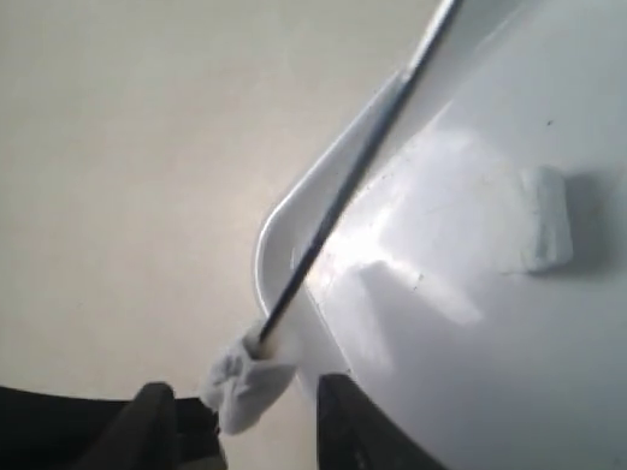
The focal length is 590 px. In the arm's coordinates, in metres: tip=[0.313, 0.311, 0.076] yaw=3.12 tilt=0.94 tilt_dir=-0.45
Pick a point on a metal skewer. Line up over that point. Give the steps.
Metal skewer: pixel (348, 184)
Spot straight below the gripper: (481, 376)
Offset right in the picture: about -0.052 m
Offset up in the picture: about 0.063 m
Picture right, in the arm's axes = (cos(yaw), sin(yaw)) = (cos(3.12), sin(3.12)) = (-1.000, 0.022)
Picture up, in the arm's axes = (-sin(yaw), cos(yaw)) = (-0.022, -1.000)
Move = offset right * picture right + offset up * picture up = -0.052 * (-1.000, 0.022) + 0.063 * (-0.022, -1.000) = (0.051, -0.064) m
Goal = tip + move = (0.313, 0.311) + (0.051, -0.064) = (0.364, 0.247) m
Distance to move = sqrt(0.051^2 + (-0.064)^2) = 0.082 m
Already lined up (within 0.02 m)? 0.082 >= 0.02, so no
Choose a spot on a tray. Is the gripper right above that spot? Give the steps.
Tray: pixel (484, 362)
Spot straight below the gripper: (481, 376)
Offset right in the picture: about 0.001 m
Offset up in the picture: about 0.005 m
Picture right, in the arm's axes = (cos(yaw), sin(yaw)) = (cos(3.12), sin(3.12)) = (-1.000, 0.022)
Picture up, in the arm's axes = (-sin(yaw), cos(yaw)) = (-0.022, -1.000)
Move = offset right * picture right + offset up * picture up = 0.001 * (-1.000, 0.022) + 0.005 * (-0.022, -1.000) = (-0.001, -0.005) m
Goal = tip + move = (0.313, 0.311) + (-0.001, -0.005) = (0.312, 0.306) m
Distance to move = sqrt((-0.001)^2 + (-0.005)^2) = 0.005 m
Lined up (within 0.02 m)? 0.005 < 0.02, so yes
